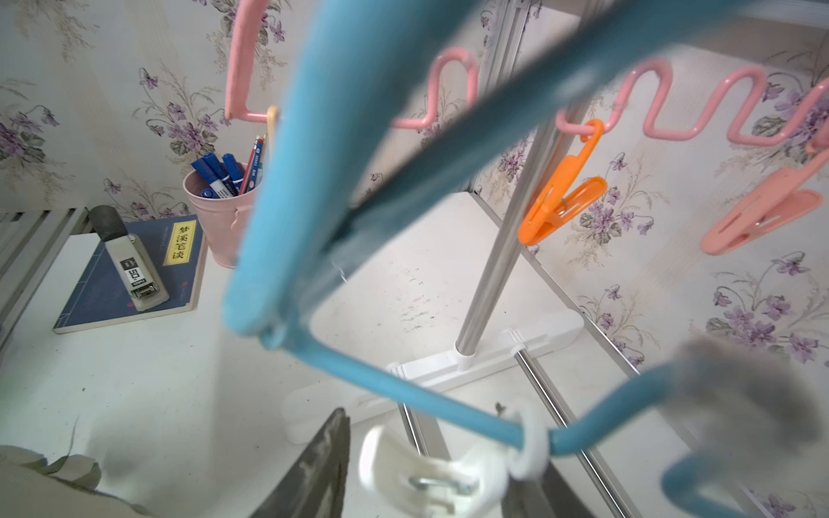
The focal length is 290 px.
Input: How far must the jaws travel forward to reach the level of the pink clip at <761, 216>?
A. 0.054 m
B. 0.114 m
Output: B.
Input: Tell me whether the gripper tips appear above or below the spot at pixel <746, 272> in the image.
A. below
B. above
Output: A.
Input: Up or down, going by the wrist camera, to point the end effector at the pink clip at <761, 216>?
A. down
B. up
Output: B.
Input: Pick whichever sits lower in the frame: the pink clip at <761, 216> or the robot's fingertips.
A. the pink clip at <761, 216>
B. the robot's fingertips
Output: B.
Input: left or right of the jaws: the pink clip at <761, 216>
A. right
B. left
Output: A.
